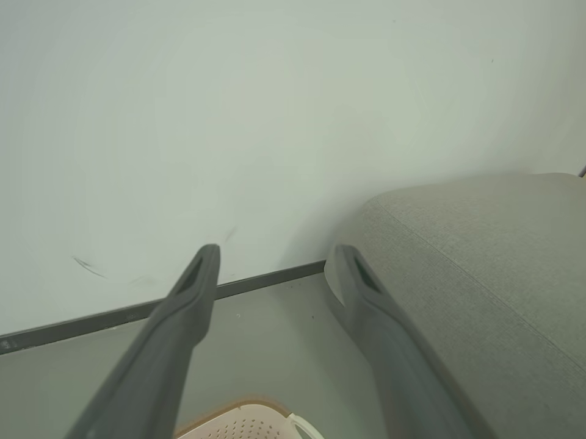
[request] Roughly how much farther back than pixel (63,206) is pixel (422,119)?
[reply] Close to 0.259 m.
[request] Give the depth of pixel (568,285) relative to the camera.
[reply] Pixel (568,285) sits about 0.416 m away.
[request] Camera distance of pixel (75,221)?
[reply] That's 0.432 m.
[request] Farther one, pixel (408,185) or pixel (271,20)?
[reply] Pixel (408,185), by depth.
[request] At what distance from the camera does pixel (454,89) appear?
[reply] It's about 0.651 m away.
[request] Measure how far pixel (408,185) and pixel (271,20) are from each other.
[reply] Roughly 0.560 m.
